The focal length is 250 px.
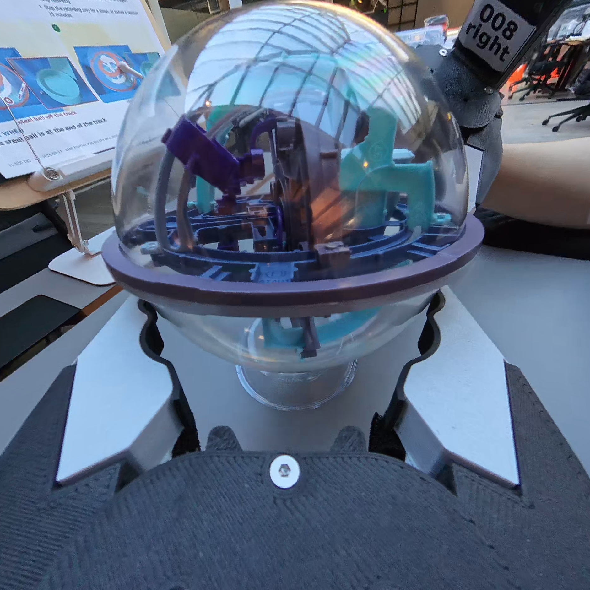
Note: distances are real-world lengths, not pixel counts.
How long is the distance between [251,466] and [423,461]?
43mm

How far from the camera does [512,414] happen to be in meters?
0.06

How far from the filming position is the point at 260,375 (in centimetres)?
22.0

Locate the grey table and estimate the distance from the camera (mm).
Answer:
(529,304), 251 mm

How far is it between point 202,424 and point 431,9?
7.92 meters

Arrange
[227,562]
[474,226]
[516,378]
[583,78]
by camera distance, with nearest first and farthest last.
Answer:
[227,562]
[516,378]
[474,226]
[583,78]

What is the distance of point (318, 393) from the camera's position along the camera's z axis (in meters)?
0.20

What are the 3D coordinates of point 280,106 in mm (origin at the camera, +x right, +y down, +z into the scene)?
(-5, -57, 77)

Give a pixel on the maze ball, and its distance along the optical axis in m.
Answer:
(284, 157), 0.077 m

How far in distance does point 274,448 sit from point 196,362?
0.11 meters

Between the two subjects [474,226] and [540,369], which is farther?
[540,369]

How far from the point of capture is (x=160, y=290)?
2.75 inches

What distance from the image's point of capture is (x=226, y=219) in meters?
0.08

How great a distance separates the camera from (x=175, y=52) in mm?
85

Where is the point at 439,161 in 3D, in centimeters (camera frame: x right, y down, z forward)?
(4.9, -4.6, 8.7)

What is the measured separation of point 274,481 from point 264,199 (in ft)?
0.24

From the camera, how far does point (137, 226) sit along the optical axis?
0.279 feet

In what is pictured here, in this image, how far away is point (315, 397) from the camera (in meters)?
0.20

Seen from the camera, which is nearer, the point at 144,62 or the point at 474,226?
the point at 474,226

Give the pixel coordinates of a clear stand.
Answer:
(294, 385)
